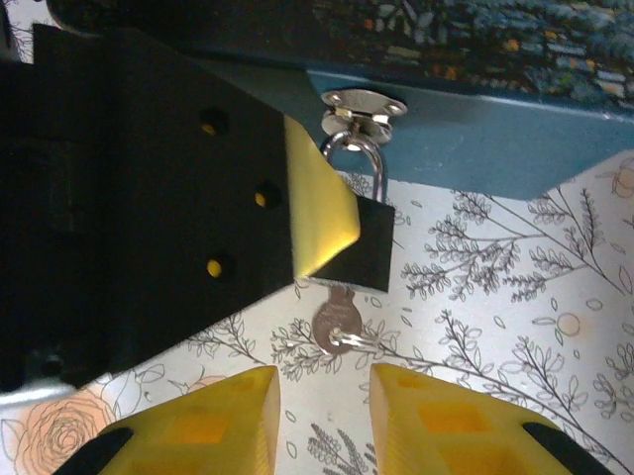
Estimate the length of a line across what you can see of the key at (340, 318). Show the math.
Physical span ≈ 2.4 cm
Edge pixels: (322, 349), (353, 296)
Apparent span = √((353 - 322)² + (349 - 296)²) = 61 px
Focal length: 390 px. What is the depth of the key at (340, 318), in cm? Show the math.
Depth = focal length × physical span / apparent span = 390 × 2.4 / 61 = 15.3 cm
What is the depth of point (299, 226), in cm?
8.2
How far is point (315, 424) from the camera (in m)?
0.15
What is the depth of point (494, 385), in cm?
15.0
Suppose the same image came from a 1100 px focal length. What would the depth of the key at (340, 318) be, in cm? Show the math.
Depth = focal length × physical span / apparent span = 1100 × 2.4 / 61 = 43.3 cm
